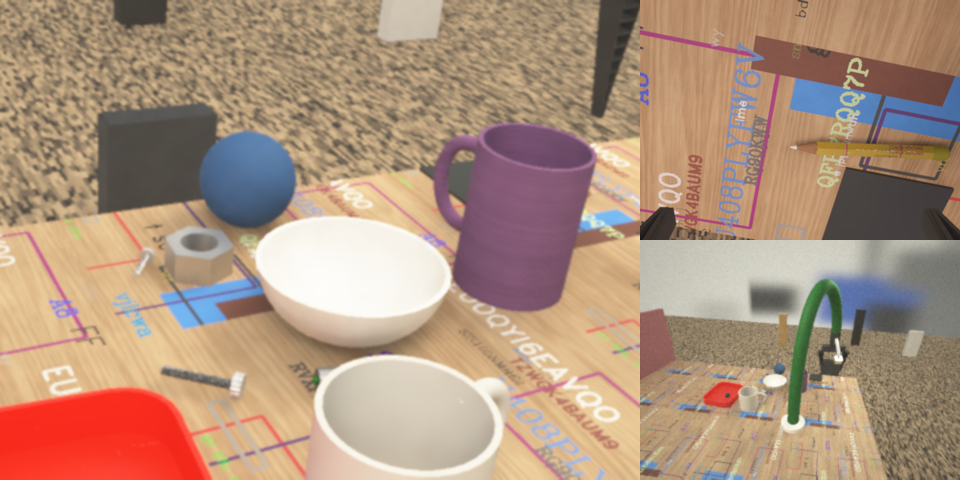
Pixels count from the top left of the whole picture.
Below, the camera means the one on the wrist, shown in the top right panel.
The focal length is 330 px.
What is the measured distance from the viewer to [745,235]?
0.813 ft

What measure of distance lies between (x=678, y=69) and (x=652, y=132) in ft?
0.156

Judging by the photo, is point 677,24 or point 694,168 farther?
point 694,168

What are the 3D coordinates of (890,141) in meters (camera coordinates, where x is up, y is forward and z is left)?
(-0.013, 0.210, -0.057)

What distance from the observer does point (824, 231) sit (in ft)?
0.799

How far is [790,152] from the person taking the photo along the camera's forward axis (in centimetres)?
21.5

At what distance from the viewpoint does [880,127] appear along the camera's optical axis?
0.206 m

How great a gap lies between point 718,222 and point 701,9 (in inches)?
5.89

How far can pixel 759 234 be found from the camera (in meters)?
0.247

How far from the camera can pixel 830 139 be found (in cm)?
21.0

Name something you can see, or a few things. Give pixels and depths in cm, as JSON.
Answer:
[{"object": "tile", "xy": [882, 207], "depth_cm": 23.0}, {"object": "pencil", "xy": [876, 150], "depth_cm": 20.3}]

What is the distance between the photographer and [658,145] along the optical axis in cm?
21.5

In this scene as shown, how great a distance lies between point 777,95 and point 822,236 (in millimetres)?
116

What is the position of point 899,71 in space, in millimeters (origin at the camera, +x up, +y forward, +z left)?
(28, 190, -57)

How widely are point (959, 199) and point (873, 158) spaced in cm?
7.0

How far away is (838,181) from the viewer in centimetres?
22.5

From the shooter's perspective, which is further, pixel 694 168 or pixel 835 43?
pixel 694 168
